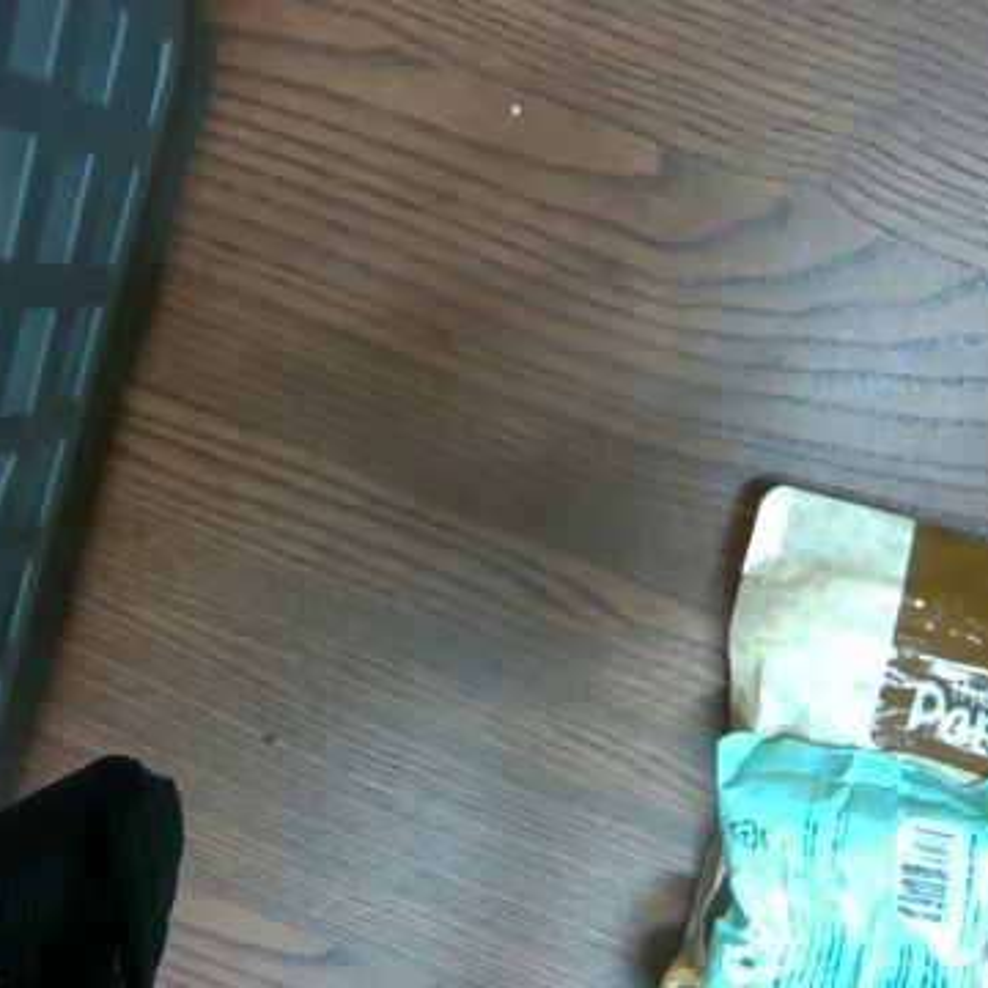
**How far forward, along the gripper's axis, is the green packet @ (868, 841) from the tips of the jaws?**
10.1 cm

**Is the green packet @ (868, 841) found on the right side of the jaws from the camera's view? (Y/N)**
Y

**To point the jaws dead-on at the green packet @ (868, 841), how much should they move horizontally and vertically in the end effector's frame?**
7.3 cm right and 11.4 cm down

